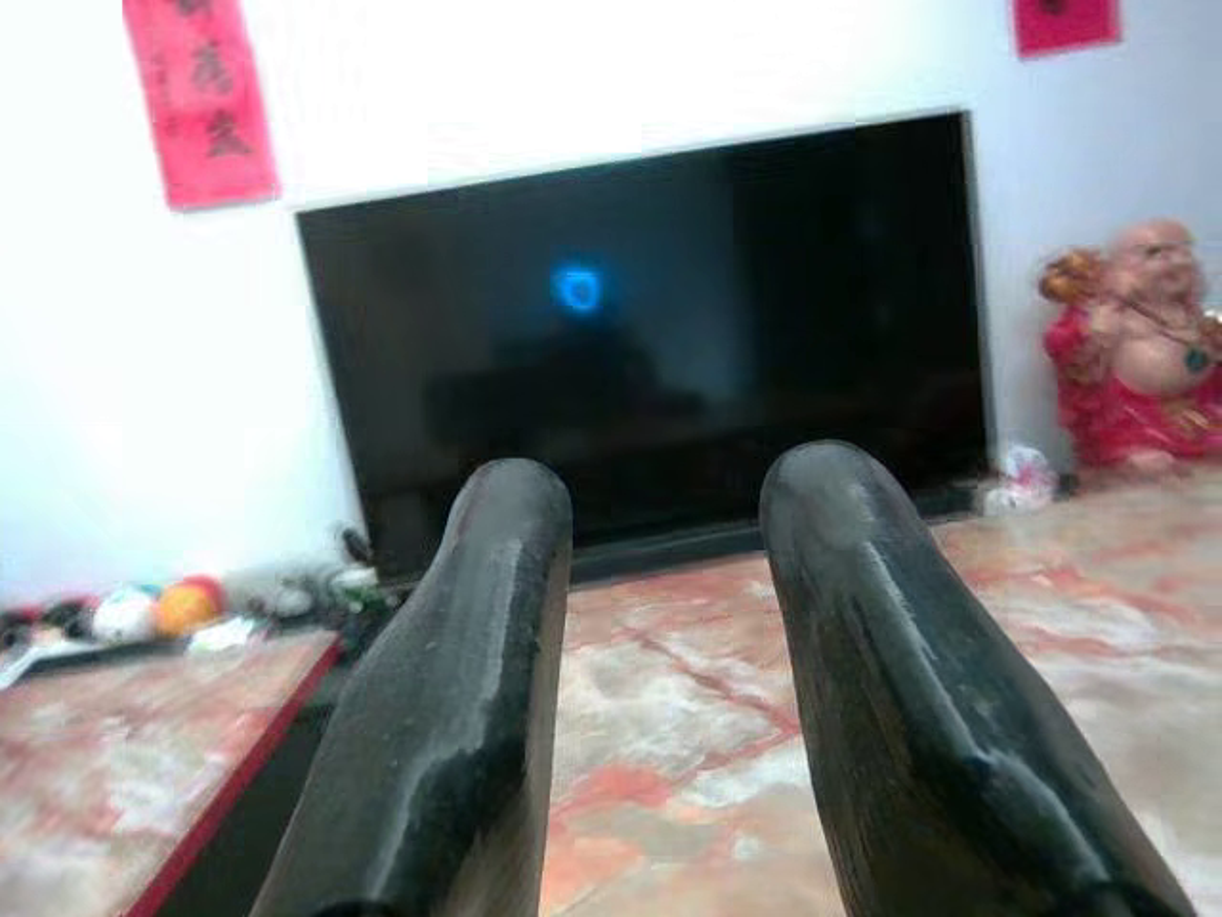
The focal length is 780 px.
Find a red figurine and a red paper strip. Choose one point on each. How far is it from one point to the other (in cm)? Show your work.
Red figurine: pixel (1142, 344), depth: about 123.2 cm
Red paper strip: pixel (199, 94), depth: about 126.8 cm
Difference across the image: about 158.3 cm
Depth difference = 126.8 - 123.2 = 3.6 cm
Total distance = sqrt(difference across the image^2 + depth difference^2) = sqrt(158.3^2 + 3.6^2) = 158.3 cm
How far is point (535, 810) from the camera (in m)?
0.066
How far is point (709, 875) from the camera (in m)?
0.397
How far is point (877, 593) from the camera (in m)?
0.070
